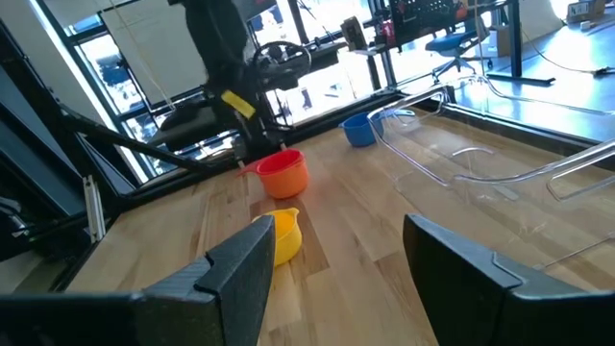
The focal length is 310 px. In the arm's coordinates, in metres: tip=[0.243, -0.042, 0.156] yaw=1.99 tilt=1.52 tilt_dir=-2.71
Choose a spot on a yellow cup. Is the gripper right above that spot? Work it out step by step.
Yellow cup: pixel (289, 238)
Where the gripper would land: below the image
Gap right in the image ≈ -0.084 m
Gap up in the image ≈ 0.215 m
Image right, in the arm's axes = (cos(yaw), sin(yaw)) = (cos(1.99), sin(1.99)) = (-0.407, 0.913)
Image up, in the arm's axes = (-sin(yaw), cos(yaw)) = (-0.913, -0.407)
Move = gap right × image right + gap up × image up = -0.084 × (-0.407, 0.913) + 0.215 × (-0.913, -0.407) = (-0.162, -0.164) m
Target = tip + move = (0.243, -0.042) + (-0.162, -0.164) = (0.081, -0.206) m
Distance to move = √((-0.162)² + (-0.164)²) = 0.231 m
Lined up (within 0.02 m)? 0.231 ≥ 0.02, so no
